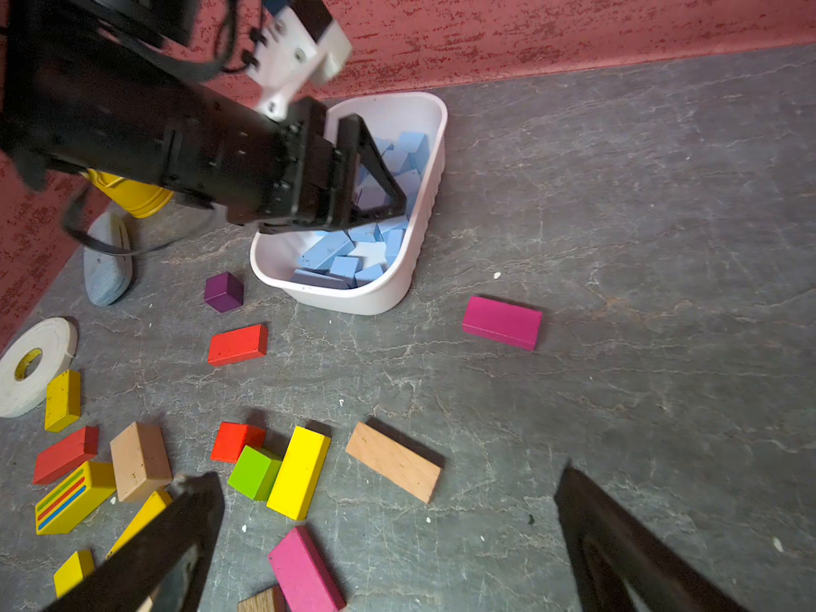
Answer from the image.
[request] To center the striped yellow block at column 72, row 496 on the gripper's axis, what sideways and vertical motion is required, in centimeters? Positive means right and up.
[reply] (-28.8, -20.2)
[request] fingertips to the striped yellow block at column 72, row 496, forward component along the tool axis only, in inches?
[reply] 5.5
